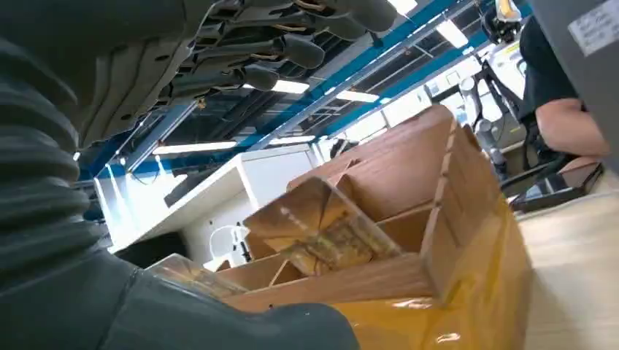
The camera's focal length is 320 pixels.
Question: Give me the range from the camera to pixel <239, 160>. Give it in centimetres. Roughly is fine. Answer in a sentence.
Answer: Its depth is about 57cm.

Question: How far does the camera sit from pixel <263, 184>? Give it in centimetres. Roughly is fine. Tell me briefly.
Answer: Roughly 58cm from the viewpoint.

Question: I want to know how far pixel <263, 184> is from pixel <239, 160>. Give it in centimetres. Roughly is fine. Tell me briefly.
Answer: About 6cm.

